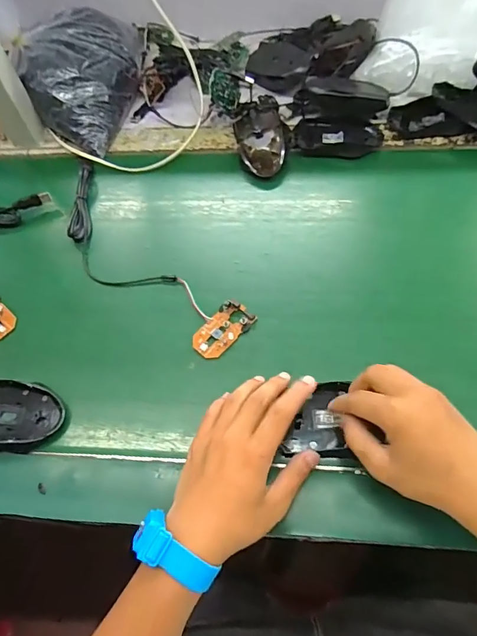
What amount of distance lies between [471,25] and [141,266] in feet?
1.735

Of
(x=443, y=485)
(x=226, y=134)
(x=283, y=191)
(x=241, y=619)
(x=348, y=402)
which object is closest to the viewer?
(x=443, y=485)

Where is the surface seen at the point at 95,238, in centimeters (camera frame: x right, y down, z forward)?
(-17.4, -9.6, 51.0)

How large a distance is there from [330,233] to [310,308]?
9.8cm

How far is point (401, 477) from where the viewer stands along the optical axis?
29.8 centimetres

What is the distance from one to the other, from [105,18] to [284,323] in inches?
21.28

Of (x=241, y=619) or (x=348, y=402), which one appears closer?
(x=348, y=402)

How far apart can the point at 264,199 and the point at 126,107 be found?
273mm

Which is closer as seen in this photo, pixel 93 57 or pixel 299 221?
pixel 299 221

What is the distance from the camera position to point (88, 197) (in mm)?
540

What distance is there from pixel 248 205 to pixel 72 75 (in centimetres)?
30.5

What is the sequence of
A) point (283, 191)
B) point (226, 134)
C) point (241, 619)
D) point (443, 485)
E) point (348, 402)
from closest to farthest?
point (443, 485) → point (348, 402) → point (241, 619) → point (283, 191) → point (226, 134)

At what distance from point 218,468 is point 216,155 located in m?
0.423

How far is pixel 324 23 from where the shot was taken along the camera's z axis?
2.211 feet

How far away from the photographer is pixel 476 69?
54.0 cm

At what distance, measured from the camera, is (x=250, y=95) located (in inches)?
25.17

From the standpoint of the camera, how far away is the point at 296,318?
18.35 inches

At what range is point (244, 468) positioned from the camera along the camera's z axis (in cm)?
31.7

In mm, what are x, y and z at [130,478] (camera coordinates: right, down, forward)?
(-94, 141, 369)

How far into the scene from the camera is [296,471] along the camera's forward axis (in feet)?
1.114

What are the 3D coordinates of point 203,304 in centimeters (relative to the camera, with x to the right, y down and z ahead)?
(-3.9, -1.5, 46.8)

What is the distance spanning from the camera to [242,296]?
470mm

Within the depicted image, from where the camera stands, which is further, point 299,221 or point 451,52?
point 451,52
